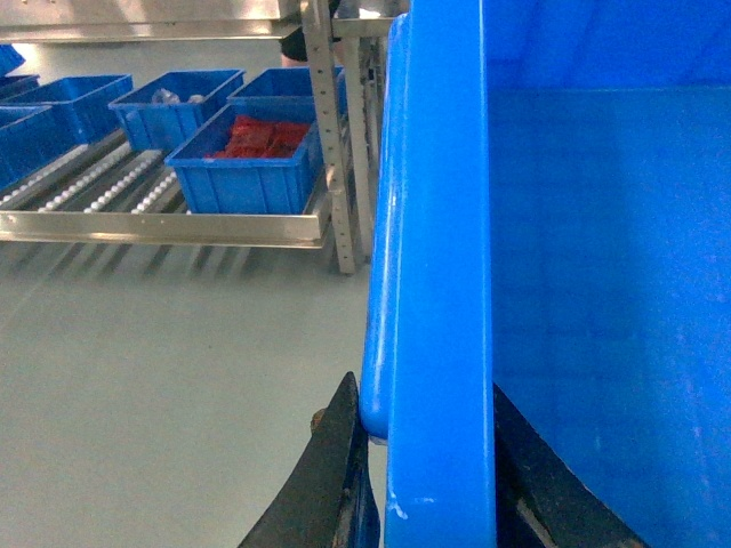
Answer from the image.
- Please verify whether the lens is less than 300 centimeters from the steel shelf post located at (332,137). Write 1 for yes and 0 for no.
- 1
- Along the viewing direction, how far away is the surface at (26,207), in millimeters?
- Approximately 1416 millimeters
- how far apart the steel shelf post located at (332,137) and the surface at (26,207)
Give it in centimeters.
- Approximately 100.7 centimeters
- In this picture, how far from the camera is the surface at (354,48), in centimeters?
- Approximately 110.6 centimeters
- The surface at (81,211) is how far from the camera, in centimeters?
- Approximately 139.3 centimeters
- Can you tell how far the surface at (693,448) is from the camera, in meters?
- Approximately 0.202 meters
